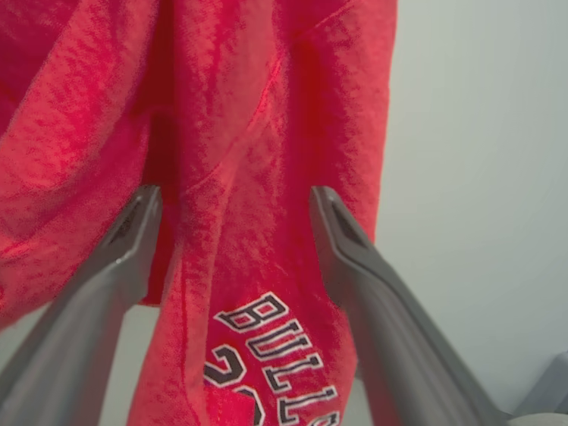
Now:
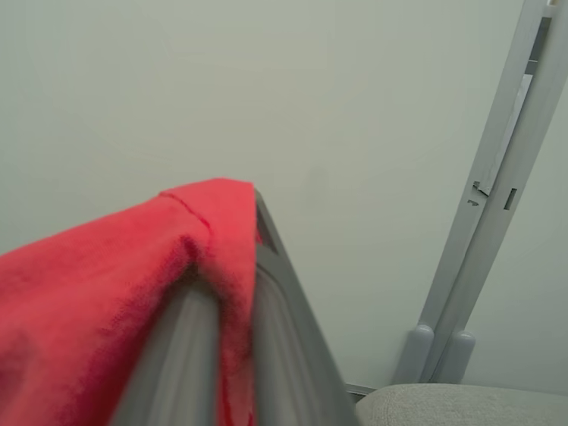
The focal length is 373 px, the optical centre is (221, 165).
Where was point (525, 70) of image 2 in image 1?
out of view
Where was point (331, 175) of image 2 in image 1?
[497, 168]
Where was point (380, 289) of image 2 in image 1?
[530, 304]
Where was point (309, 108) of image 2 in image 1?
[486, 90]
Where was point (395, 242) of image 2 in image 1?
[562, 256]
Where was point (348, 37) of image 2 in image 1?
[552, 9]
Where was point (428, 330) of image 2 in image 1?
out of view
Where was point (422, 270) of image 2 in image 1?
out of view
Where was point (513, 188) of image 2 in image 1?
out of view
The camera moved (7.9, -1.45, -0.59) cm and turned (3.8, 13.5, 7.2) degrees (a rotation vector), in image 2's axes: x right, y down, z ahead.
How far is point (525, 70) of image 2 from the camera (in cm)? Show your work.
Same point in image 1: out of view, so can't triangulate
Depth by eye ~ 50.7 cm
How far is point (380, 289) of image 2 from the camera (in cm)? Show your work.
Same point in image 1: (530, 304)
Lens distortion: too large to triangulate
Depth by eye ~ 62.6 cm
